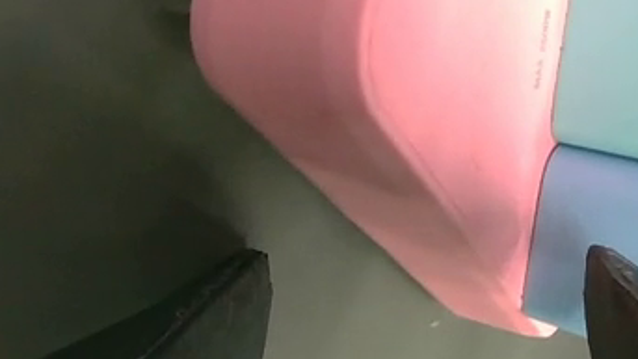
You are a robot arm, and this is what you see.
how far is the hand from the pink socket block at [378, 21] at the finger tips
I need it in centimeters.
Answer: 6.7
